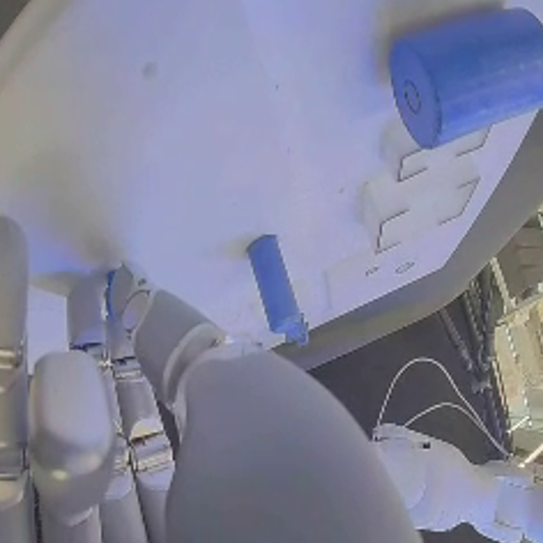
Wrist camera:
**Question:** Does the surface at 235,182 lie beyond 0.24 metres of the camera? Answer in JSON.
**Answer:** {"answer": false}

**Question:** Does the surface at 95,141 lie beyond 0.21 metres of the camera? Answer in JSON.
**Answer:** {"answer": false}

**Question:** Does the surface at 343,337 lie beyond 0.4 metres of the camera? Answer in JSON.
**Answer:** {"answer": true}

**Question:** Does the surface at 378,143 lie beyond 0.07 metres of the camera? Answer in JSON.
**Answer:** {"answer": true}

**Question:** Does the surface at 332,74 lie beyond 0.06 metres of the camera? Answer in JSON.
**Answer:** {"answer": true}

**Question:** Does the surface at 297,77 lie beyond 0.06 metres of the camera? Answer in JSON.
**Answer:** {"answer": true}

